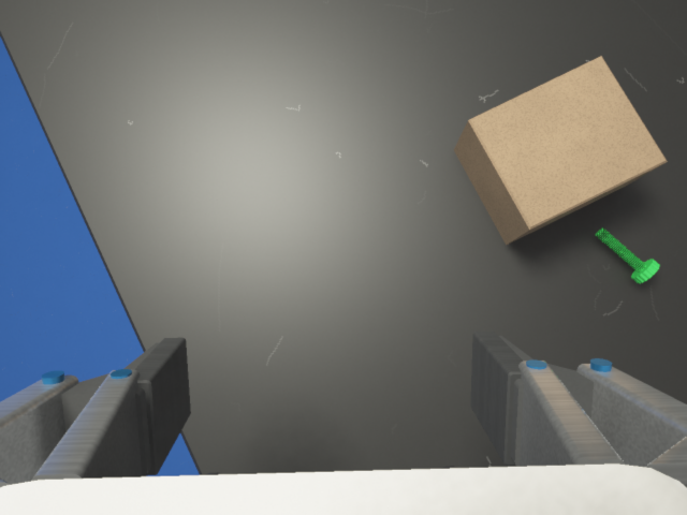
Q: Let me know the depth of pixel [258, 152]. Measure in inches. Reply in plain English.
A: The distance from the camera to pixel [258, 152] is 10.1 in.
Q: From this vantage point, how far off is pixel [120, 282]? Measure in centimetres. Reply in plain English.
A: Looking through the camera, pixel [120, 282] is about 25.0 cm away.
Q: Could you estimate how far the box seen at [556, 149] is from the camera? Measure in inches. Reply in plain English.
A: Along the camera's viewing axis, the box seen at [556, 149] is 8.4 in out.
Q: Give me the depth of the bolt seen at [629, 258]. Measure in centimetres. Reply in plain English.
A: Seen from the camera, the bolt seen at [629, 258] lies at a depth of 23.5 cm.
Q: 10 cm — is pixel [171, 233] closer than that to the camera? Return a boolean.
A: false
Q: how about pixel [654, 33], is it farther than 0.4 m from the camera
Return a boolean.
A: false
